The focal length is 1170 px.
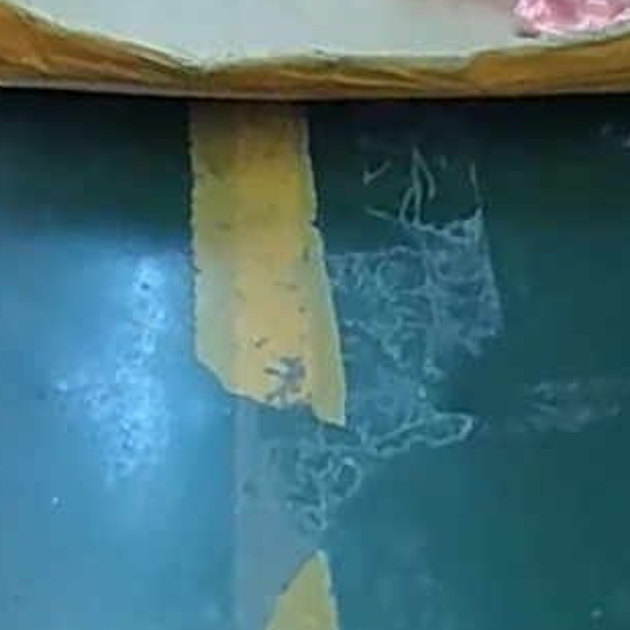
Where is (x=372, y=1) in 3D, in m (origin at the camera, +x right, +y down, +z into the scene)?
(0.027, -0.151, 0.561)

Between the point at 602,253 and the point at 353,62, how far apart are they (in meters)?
0.12

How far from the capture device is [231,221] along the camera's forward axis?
447 millimetres

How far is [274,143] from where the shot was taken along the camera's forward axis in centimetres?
48.2

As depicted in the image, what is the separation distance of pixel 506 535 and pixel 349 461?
0.05 meters

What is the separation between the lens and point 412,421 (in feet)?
1.29

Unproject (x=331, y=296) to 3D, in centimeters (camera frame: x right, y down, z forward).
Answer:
(0.5, -0.7, 42.8)

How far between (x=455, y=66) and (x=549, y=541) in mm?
181

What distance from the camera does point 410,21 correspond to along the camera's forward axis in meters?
0.55

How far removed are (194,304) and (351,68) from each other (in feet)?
0.36

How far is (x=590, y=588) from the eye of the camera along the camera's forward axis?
1.185 ft

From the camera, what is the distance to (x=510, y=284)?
1.476 feet

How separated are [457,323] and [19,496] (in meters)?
0.17

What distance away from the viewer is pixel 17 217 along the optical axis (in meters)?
0.44

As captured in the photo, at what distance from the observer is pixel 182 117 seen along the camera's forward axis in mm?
484

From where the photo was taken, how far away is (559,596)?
1.175 ft

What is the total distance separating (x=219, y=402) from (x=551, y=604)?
0.12 metres

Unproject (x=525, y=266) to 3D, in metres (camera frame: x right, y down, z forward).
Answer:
(0.079, -0.019, 0.458)
